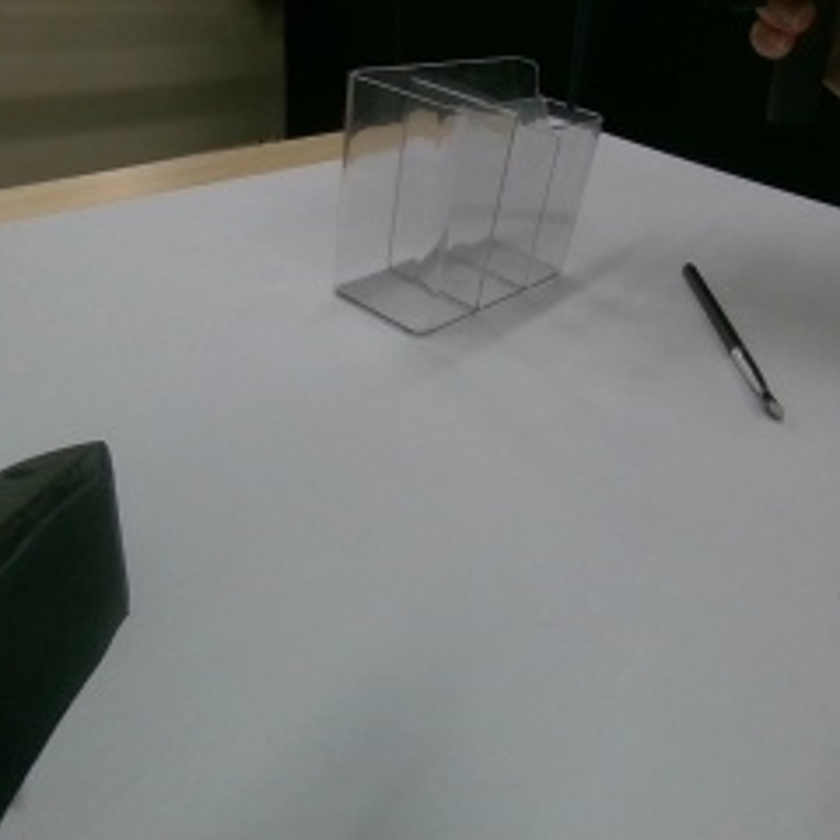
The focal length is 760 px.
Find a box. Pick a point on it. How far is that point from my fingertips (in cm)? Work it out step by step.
Where the fingertips would meet: pixel (474, 470), depth ≈ 11.4 cm
Box: pixel (463, 187), depth ≈ 31.2 cm
Ahead = object depth - fingertip depth = 31.2 - 11.4 = 19.8 cm
Right of the fingertips ≈ 1.2 cm
Down from the fingertips ≈ -10.3 cm
Distance = √(ahead² + right² + down²) = √(19.8² + 1.2² + (-10.3)²) = 22.4 cm
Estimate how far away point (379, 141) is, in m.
0.315
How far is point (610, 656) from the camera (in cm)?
21.2
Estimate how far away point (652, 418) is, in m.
0.314
